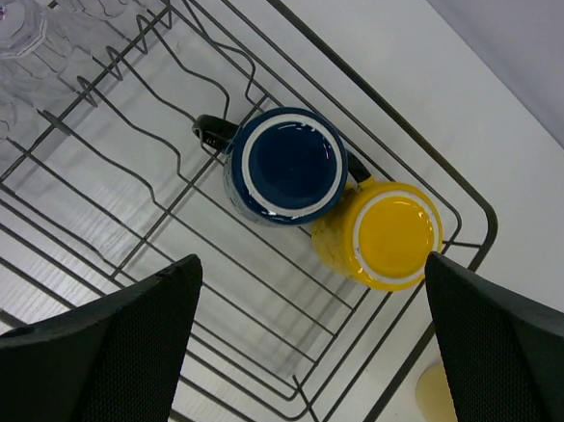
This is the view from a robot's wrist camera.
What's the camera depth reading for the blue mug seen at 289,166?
25.9 cm

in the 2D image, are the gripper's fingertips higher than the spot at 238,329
yes

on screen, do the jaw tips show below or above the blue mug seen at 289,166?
below

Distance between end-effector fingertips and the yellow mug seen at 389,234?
14.2 cm

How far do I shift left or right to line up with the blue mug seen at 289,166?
1.5 cm to the left

